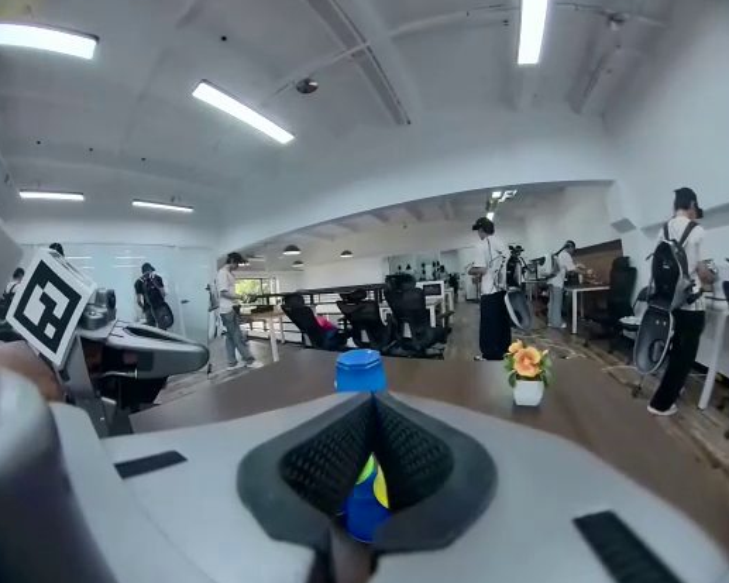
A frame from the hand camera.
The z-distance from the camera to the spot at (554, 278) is 265.7 centimeters.
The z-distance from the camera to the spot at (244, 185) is 414.7 centimeters.
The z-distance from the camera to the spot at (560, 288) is 262.2 centimeters.
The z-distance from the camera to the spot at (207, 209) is 447.4 centimeters.
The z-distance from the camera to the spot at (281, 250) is 527.5 centimeters.
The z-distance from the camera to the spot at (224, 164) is 327.5 centimeters.
